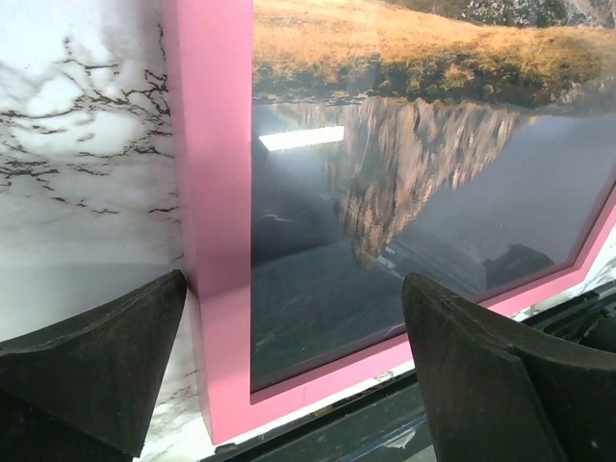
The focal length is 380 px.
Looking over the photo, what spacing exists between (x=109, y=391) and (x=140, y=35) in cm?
9.7

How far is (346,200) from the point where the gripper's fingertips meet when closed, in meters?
0.04

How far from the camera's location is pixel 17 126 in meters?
0.10

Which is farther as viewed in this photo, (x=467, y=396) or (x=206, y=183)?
(x=206, y=183)

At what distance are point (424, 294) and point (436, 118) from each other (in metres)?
0.08

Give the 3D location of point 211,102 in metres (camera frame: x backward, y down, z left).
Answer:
(-0.108, -0.038, 0.028)

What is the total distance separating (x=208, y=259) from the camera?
0.435ft

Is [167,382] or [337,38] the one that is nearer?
[337,38]

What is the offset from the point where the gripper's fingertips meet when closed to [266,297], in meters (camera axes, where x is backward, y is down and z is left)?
(-0.017, 0.009, 0.013)

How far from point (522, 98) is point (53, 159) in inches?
7.97

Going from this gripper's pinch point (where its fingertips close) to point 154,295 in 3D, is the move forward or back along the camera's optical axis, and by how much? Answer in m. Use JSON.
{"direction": "back", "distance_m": 0.030}

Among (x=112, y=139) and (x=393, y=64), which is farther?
(x=393, y=64)

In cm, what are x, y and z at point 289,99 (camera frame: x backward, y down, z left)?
(-12.6, -4.5, 0.7)

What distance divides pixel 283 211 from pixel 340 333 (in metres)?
0.09

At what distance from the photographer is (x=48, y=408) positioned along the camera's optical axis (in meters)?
0.07

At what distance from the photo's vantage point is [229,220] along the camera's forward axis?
0.13 meters

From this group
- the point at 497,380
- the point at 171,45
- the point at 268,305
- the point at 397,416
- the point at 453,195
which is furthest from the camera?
the point at 397,416

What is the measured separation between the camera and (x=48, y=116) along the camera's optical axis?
106 mm

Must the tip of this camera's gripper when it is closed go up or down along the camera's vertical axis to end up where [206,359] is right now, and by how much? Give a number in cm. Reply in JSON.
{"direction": "down", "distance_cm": 3.3}

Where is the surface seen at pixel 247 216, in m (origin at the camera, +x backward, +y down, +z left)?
(-0.132, -0.007, 0.022)

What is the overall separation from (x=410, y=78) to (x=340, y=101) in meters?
0.03

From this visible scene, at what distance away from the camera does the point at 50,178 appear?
0.11 m

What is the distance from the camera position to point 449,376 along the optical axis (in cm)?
10.1

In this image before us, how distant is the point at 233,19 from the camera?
0.10 metres

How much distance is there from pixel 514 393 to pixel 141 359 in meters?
0.10

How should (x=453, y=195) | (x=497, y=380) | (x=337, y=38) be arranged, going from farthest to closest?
(x=453, y=195) > (x=337, y=38) > (x=497, y=380)

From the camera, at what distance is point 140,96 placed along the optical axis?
114 millimetres
